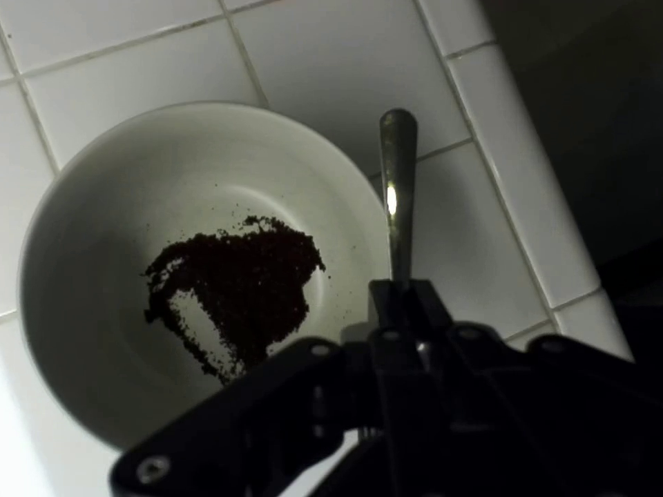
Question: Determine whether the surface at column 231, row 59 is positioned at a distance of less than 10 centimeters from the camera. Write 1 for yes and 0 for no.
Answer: 0

